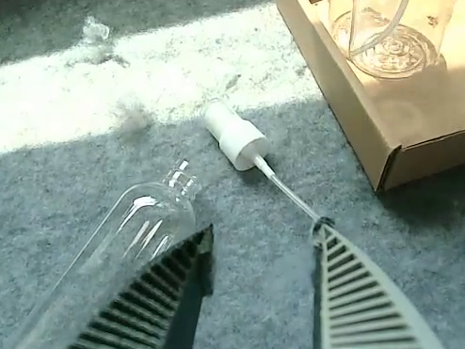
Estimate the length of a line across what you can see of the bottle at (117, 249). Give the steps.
Actual size ≈ 12.3 cm
Endpoints: (13, 344), (195, 179)
Size in the image = √((195 - 13)² + (344 - 179)²) = 246 px
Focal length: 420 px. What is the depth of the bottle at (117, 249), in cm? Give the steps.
Depth = focal length · actual size / size in the image = 420 · 12.3 / 246 = 21.0 cm
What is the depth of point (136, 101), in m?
0.267
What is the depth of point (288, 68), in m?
0.259
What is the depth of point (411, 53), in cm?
24.4
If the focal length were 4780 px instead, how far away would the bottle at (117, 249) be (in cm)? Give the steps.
Depth = focal length · actual size / size in the image = 4780 · 12.3 / 246 = 239.0 cm
